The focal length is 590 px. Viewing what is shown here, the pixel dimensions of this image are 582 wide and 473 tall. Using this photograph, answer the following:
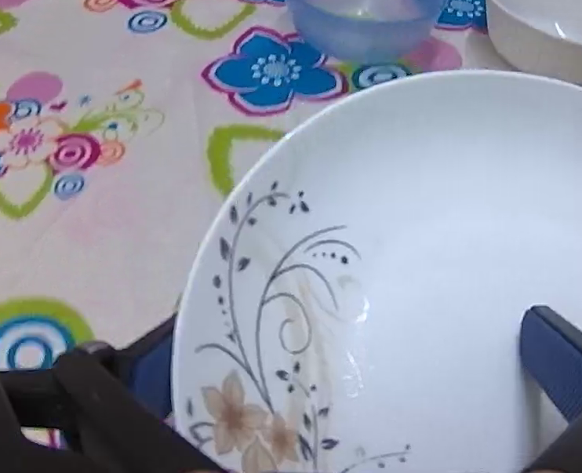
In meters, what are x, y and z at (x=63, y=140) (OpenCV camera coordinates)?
(-0.119, -0.047, 0.285)

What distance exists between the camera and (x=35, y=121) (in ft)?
0.957

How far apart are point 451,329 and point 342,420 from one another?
0.038 metres

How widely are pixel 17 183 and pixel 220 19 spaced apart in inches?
6.91

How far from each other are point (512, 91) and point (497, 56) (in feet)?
0.725

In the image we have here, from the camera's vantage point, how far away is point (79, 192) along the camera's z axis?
26.2cm

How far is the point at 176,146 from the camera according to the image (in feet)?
0.934

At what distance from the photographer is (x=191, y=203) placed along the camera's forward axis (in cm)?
26.2

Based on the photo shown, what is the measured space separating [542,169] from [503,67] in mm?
216

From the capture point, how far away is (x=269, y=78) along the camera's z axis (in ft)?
1.065

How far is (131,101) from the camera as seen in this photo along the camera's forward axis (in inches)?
12.04

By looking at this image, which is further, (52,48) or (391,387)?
(52,48)

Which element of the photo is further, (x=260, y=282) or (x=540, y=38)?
(x=540, y=38)

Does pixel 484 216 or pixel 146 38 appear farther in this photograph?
pixel 146 38

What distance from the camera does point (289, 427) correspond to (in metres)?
0.136

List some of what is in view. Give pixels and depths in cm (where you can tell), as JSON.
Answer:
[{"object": "plain white bowl", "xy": [561, 34]}, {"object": "tablecloth", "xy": [47, 124], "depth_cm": 29.1}, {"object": "large plate", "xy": [486, 249], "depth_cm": 15.8}, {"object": "translucent blue bowl", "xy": [365, 2]}]

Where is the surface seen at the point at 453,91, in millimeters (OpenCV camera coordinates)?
(46, -41, 158)

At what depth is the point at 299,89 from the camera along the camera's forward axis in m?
0.319
